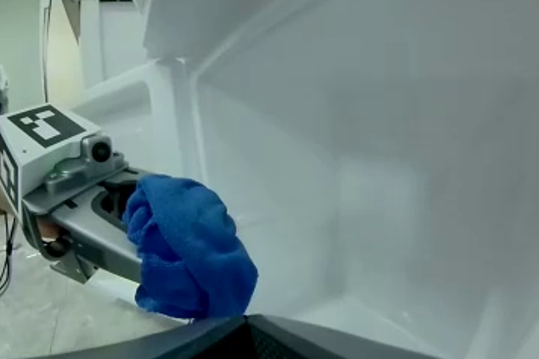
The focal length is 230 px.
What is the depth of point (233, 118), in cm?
21.6
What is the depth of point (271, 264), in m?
0.28
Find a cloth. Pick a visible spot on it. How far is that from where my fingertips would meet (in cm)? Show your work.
Where the fingertips would meet: at (227, 315), depth ≈ 10.7 cm
Cloth: at (193, 246), depth ≈ 12.8 cm
Ahead = object depth - fingertip depth = 12.8 - 10.7 = 2.1 cm
Right of the fingertips ≈ -2.1 cm
Down from the fingertips ≈ -3.1 cm
Straight-line distance = sqrt(ahead^2 + right^2 + down^2) = sqrt(2.1^2 + (-2.1)^2 + (-3.1)^2) = 4.3 cm
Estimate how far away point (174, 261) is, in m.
0.13
